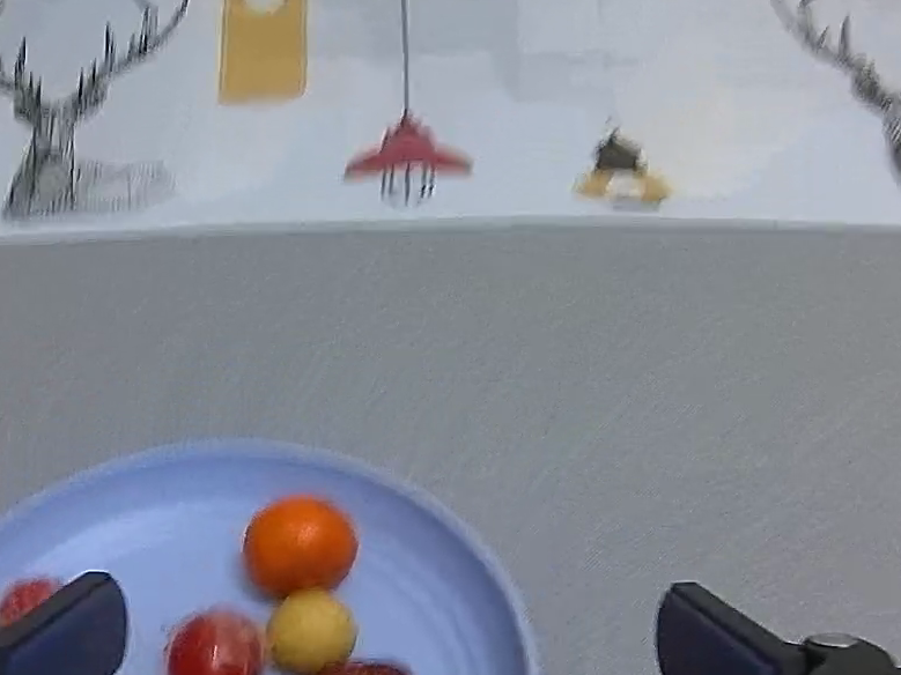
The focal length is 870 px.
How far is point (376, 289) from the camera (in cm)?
45.6
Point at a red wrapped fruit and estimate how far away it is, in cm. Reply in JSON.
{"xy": [216, 658], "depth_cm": 24.2}
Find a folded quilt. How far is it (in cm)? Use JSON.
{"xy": [516, 50], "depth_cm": 56.1}
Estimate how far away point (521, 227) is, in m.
0.50
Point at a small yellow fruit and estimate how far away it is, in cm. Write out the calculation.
Pixel: (309, 629)
Edge pixels: (266, 650), (351, 613)
Size in pixels = sqrt((351 - 266)**2 + (650 - 613)**2) = 93 px
True size ~ 2.9 cm
Depth = focal length * true size / size in pixels = 870 * 2.9 / 93 = 27.1 cm
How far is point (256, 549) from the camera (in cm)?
28.0
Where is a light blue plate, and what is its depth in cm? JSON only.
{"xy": [169, 498], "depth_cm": 31.4}
